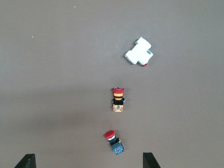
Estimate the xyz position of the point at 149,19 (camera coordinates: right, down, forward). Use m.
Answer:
(0.121, -0.206, 0.600)

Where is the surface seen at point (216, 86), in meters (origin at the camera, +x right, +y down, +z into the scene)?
(0.356, 0.008, 0.639)

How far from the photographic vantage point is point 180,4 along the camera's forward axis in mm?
601

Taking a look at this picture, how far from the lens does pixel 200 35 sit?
24.25 inches

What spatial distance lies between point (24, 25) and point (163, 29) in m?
0.451

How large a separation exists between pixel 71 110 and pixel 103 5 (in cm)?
35.7

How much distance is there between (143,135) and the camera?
2.107ft

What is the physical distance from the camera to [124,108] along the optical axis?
24.70 inches

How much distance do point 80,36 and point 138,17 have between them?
0.644 ft

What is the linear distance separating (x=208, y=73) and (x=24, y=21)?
0.630 m

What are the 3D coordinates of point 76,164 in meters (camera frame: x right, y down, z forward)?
(-0.126, 0.289, 0.639)

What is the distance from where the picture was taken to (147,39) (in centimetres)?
60.7

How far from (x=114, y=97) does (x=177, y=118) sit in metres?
0.238

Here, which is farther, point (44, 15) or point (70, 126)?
point (70, 126)

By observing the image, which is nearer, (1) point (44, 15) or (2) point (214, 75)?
(1) point (44, 15)

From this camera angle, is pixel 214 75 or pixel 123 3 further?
pixel 214 75

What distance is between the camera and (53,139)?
0.624 metres

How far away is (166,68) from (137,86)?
11.5cm

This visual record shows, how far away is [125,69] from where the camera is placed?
613 mm

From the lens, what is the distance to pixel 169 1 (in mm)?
597

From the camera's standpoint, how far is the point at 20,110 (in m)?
0.605
